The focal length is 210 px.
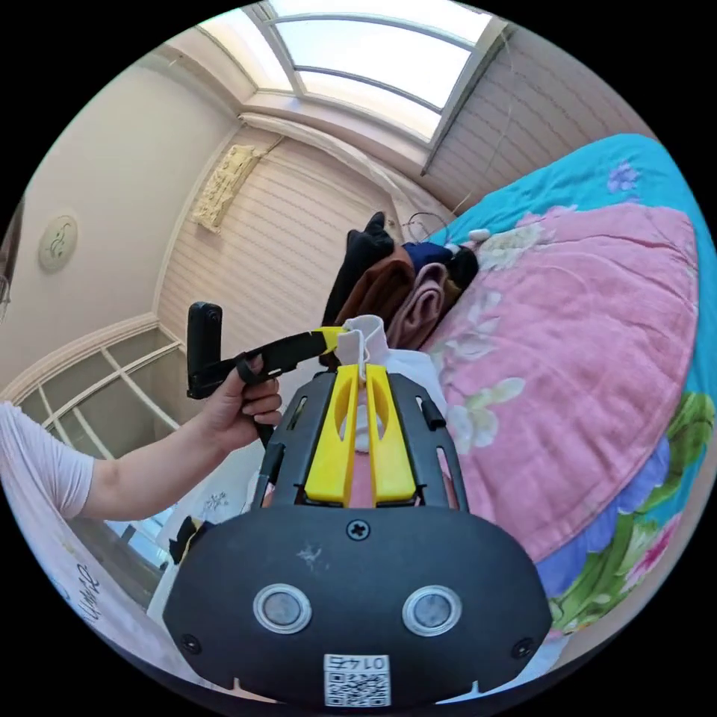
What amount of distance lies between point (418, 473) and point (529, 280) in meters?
0.355

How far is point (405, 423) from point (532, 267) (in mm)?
366

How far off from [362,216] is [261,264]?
1067 millimetres

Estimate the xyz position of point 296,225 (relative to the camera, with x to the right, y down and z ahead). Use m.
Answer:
(-0.638, -1.397, 1.741)

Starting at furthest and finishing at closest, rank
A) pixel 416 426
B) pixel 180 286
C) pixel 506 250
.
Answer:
pixel 180 286, pixel 506 250, pixel 416 426

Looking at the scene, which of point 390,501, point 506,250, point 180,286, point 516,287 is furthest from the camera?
point 180,286

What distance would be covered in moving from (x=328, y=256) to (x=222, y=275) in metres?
1.078

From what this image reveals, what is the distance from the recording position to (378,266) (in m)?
0.421

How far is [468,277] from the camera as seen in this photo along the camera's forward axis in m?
0.435

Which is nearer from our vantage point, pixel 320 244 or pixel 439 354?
pixel 439 354

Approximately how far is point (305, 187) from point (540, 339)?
2.420m

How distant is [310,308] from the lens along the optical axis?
1864 millimetres

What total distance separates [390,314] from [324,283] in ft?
5.076

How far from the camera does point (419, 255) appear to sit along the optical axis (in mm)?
464

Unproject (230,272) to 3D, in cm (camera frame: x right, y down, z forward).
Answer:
(-127.8, -92.7, 170.4)

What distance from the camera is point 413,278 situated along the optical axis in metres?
0.434

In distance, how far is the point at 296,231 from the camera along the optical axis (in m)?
1.756

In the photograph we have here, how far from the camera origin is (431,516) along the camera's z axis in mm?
45

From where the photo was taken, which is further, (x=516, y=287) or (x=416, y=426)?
(x=516, y=287)

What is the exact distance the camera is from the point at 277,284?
1790 millimetres

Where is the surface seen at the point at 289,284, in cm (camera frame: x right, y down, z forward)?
(-66.4, -76.9, 179.8)

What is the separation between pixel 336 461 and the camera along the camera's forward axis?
6.7cm

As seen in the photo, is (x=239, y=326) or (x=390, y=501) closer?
(x=390, y=501)
